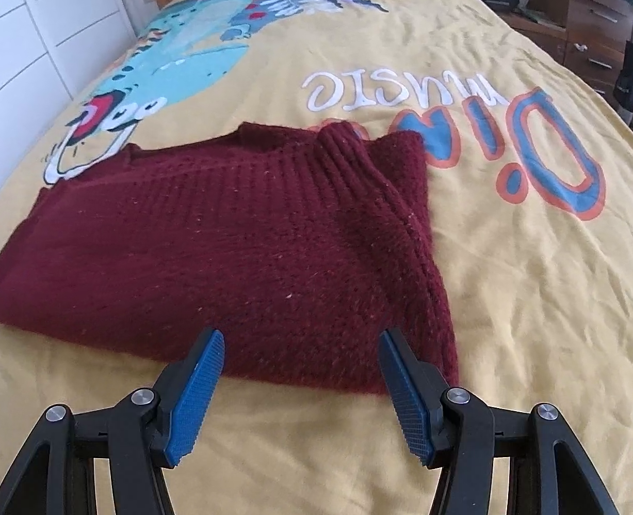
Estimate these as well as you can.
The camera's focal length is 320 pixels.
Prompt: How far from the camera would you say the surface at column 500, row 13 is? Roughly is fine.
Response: Close to 89 centimetres.

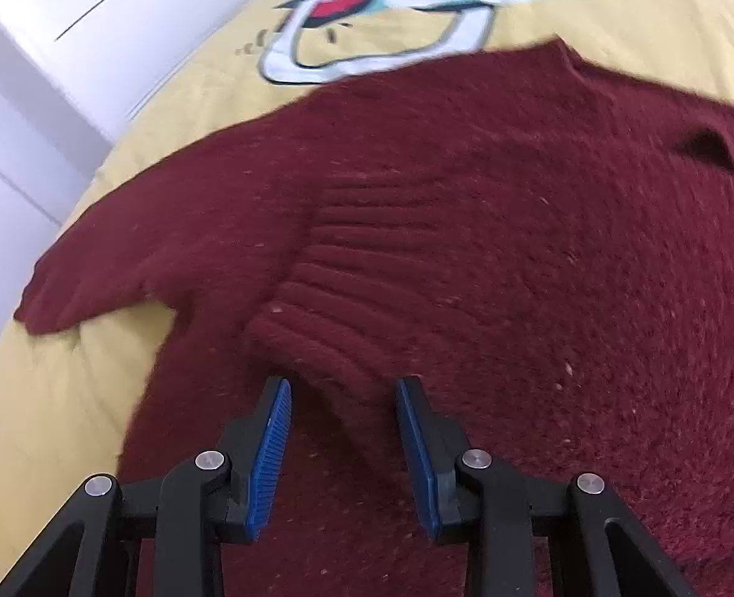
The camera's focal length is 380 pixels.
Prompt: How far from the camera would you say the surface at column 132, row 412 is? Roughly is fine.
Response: Close to 18 centimetres.

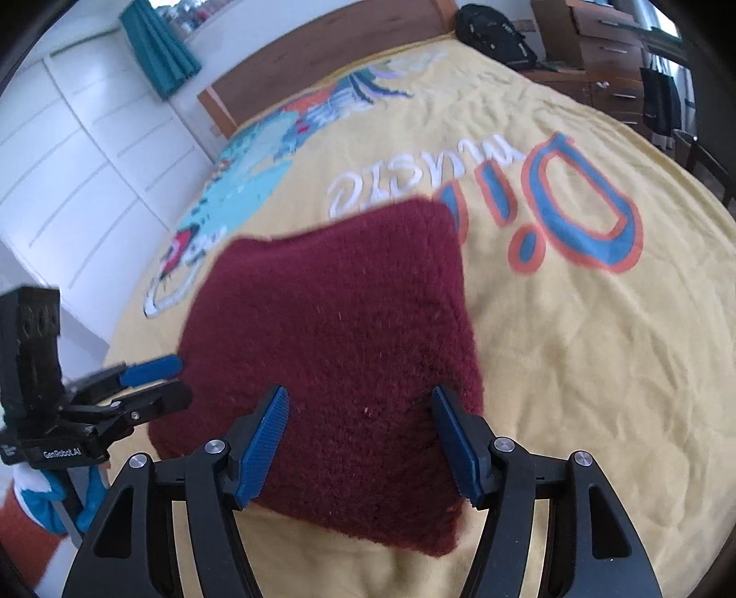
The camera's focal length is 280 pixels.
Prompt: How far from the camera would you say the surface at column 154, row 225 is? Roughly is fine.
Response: Close to 116 centimetres.

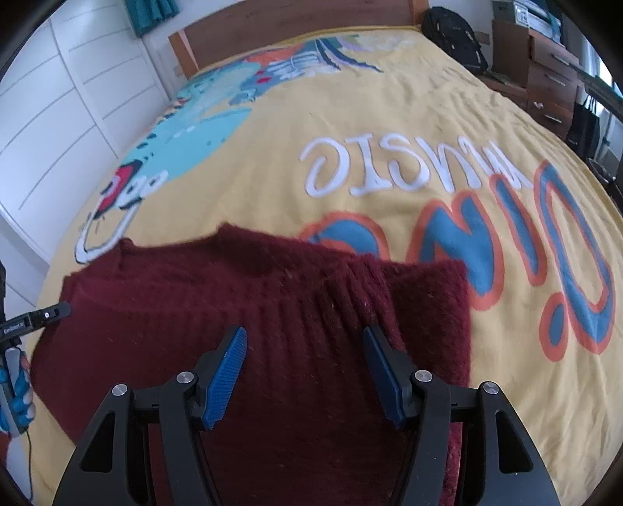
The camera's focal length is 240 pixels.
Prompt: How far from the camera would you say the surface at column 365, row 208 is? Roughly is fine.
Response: Close to 20 centimetres.

